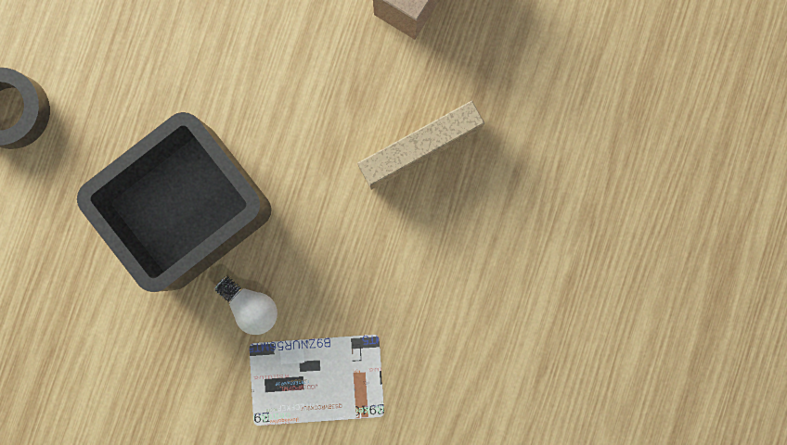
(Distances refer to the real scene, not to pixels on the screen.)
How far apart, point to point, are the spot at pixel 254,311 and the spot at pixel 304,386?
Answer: approximately 2.5 in
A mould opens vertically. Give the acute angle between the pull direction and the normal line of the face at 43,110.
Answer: approximately 89°
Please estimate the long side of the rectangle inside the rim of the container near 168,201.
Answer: approximately 2.9 in
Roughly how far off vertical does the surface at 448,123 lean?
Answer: approximately 90°
